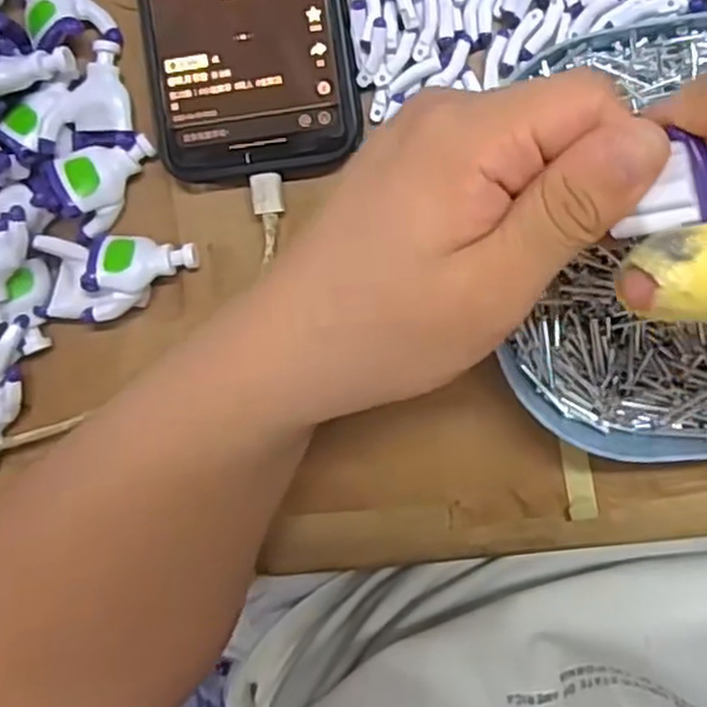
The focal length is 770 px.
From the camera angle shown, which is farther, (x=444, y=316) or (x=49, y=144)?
(x=49, y=144)

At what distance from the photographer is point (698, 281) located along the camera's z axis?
157 millimetres

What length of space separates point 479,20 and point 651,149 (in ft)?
0.421

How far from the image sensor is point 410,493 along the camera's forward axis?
31.3cm

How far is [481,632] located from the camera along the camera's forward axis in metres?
0.304

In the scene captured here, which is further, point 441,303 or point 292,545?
point 292,545

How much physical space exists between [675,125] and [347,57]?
14.6 centimetres

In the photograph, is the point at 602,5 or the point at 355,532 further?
the point at 355,532

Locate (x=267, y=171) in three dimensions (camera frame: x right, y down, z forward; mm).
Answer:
(-32, -70, 290)

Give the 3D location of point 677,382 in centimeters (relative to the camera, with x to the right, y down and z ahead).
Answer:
(11.3, 1.0, 26.3)

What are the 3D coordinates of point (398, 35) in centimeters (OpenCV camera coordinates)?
(1.6, -11.6, 26.6)

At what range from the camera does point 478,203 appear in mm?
171

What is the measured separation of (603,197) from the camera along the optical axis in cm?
16.9

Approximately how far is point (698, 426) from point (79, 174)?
0.246 m

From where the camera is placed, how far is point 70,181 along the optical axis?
301mm

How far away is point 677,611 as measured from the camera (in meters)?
0.301

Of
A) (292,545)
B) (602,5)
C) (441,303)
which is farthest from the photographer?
(292,545)

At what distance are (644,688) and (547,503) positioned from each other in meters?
0.067

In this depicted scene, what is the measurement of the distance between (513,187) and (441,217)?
0.069 ft

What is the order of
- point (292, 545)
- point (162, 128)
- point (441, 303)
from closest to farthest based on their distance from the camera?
point (441, 303)
point (162, 128)
point (292, 545)

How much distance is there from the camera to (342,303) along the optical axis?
186 mm

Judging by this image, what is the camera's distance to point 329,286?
7.40 inches
